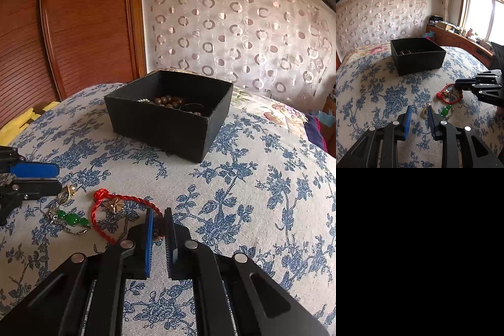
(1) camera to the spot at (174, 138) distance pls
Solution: The distance between the camera and the spot at (174, 138) comes out to 15.8cm.
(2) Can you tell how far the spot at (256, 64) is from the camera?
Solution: The z-distance from the camera to the spot at (256, 64) is 134.1cm.
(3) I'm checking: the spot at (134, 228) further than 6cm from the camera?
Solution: Yes.
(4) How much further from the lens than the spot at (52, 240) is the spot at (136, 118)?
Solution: The spot at (136, 118) sits deeper in the scene than the spot at (52, 240), by 5.7cm.
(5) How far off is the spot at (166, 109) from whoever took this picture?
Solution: Seen from the camera, the spot at (166, 109) lies at a depth of 13.8cm.
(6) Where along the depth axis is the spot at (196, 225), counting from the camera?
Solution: In camera coordinates, the spot at (196, 225) has a depth of 12.3cm.
